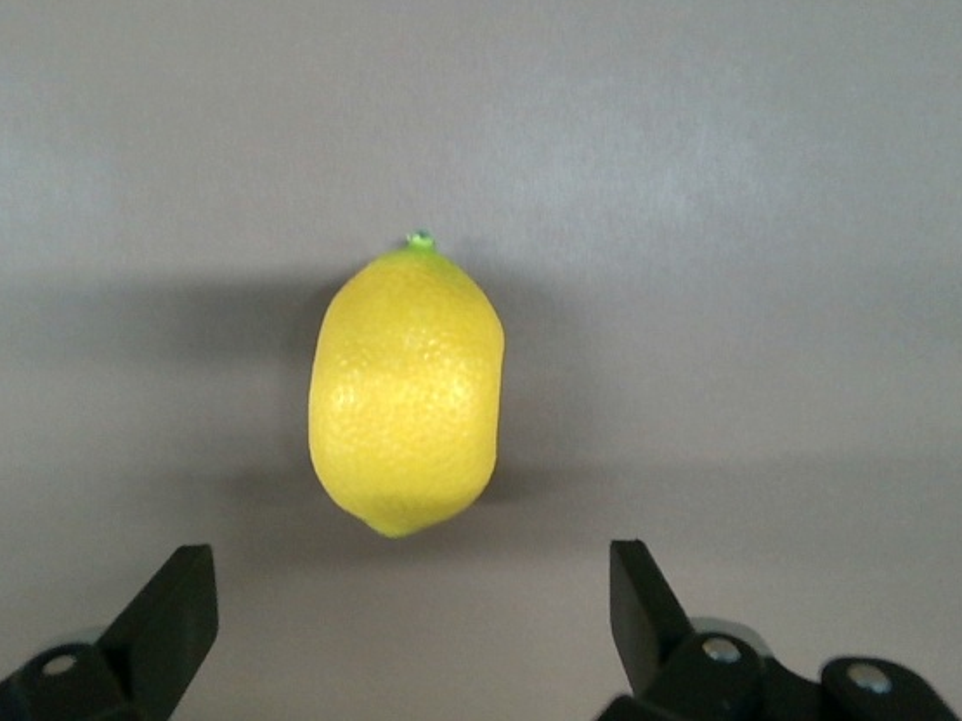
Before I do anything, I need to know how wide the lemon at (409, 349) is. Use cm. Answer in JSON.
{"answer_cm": 5.5}
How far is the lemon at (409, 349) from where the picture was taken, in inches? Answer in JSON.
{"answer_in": 7.4}
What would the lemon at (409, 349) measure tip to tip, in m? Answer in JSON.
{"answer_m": 0.098}
